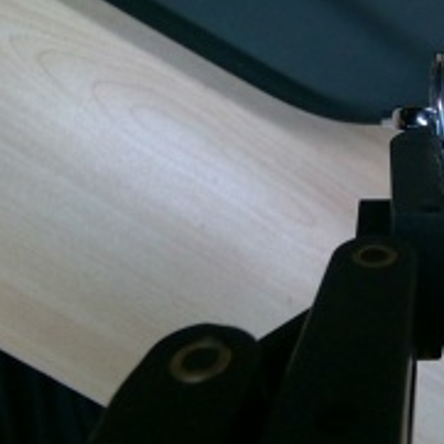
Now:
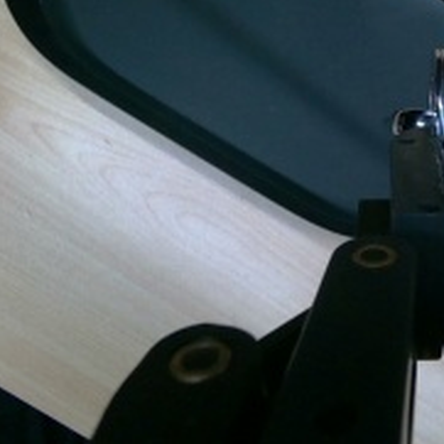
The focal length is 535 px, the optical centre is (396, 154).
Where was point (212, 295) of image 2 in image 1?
[175, 202]
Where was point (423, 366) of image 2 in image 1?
hidden
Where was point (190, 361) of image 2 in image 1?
on the gripper
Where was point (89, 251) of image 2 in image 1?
[29, 153]
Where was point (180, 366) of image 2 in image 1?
on the gripper
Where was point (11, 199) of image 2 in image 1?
out of view
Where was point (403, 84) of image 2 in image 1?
out of view
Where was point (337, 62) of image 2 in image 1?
out of view
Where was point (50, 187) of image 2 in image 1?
out of view
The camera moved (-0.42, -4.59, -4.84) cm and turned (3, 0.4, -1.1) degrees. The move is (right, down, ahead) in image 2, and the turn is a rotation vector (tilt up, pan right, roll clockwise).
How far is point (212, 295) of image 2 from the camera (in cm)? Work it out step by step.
Same point in image 1: (175, 202)
Lens distortion: small
With the camera's turn undone = (175, 202) rotated by (-3, -0.4, 1.1) degrees = (168, 226)
Shift in y = 226 − 295 = -69 px
Pixels from centre = 226 − 154 = 72 px
Depth = (focal length × move down − pixels from centre × move ahead) / shift = (535 × (-4.59) − 72 × (-4.84)) / (-69) = (-2455.65 − (-348.48)) / (-69) = -2107.17 / (-69) = 30.5 cm
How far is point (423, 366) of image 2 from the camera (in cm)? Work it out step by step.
Same point in image 1: hidden, so can't triangulate
Depth ≈ 30.5 cm
